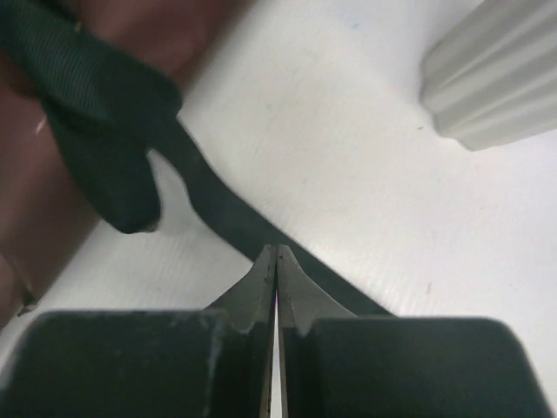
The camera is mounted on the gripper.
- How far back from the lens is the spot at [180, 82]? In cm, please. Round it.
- 14 cm
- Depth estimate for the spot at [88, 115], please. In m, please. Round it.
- 0.11 m
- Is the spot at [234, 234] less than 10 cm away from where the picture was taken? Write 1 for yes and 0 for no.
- 0
